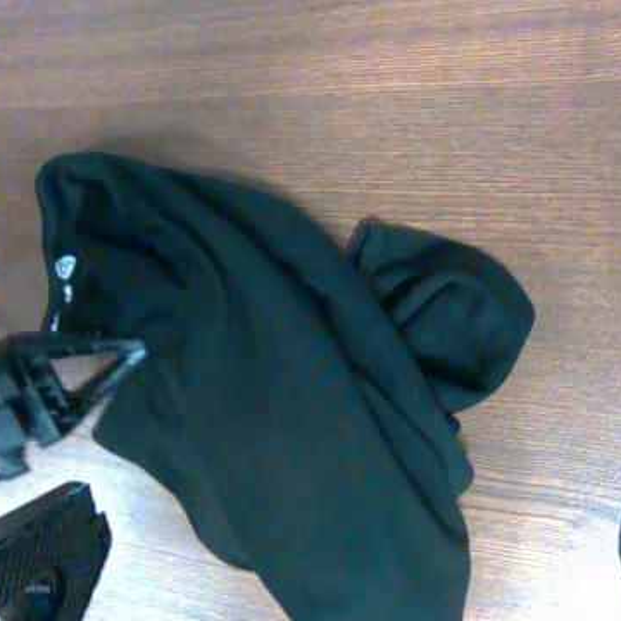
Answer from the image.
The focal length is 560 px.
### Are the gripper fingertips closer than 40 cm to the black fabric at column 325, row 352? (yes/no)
Yes

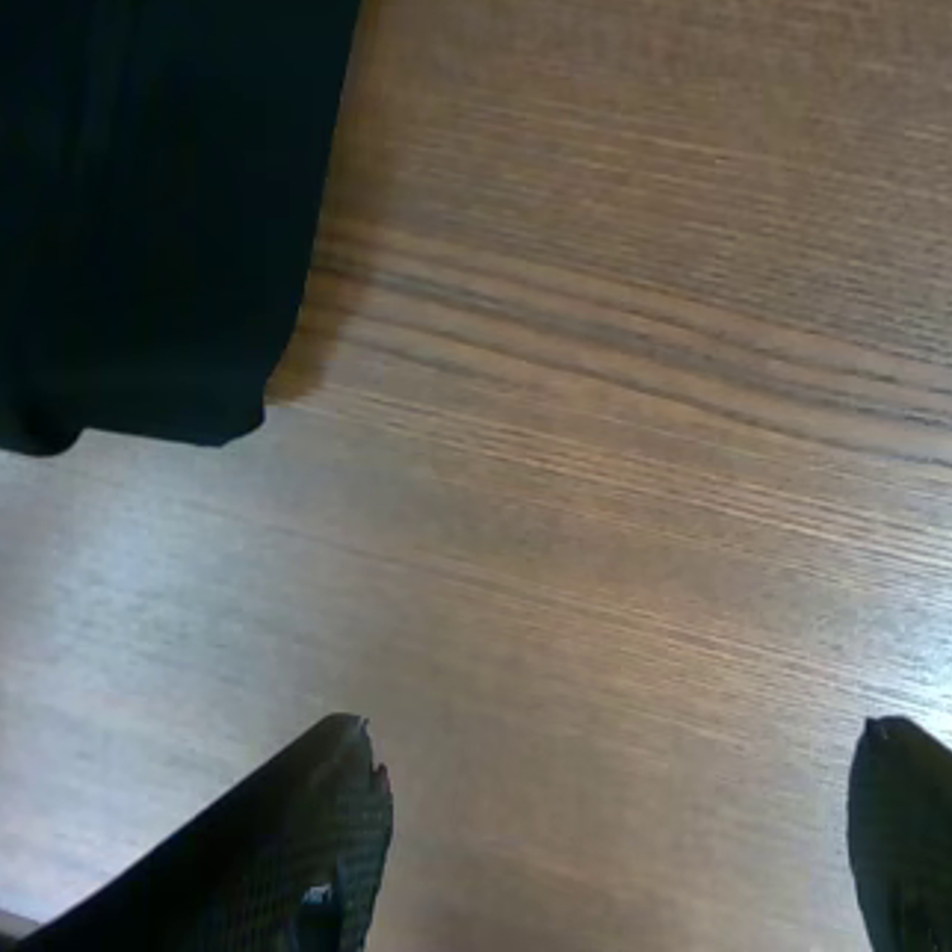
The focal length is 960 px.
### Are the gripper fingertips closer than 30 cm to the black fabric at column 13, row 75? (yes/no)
Yes

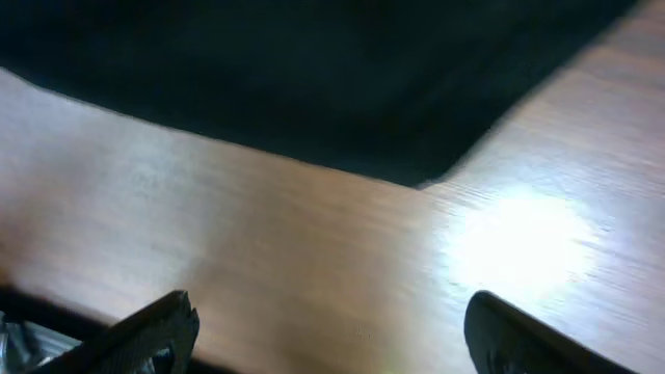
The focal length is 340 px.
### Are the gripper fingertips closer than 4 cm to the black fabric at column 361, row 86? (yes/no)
No

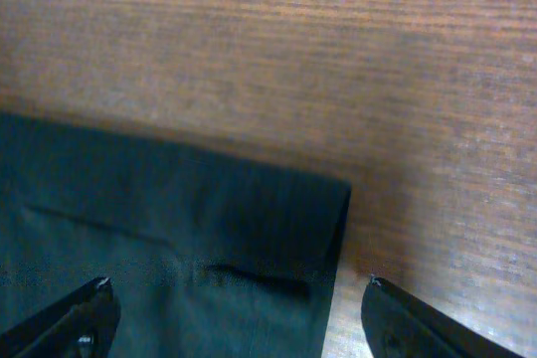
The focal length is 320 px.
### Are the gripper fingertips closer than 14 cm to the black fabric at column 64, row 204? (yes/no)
Yes

